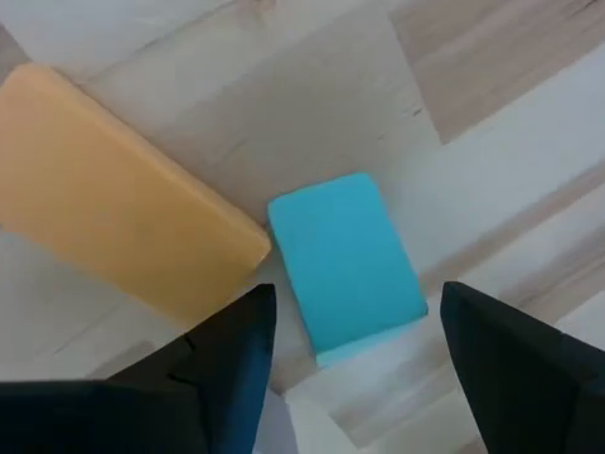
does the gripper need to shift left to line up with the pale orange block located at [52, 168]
Yes.

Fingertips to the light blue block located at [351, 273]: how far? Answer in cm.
1.4

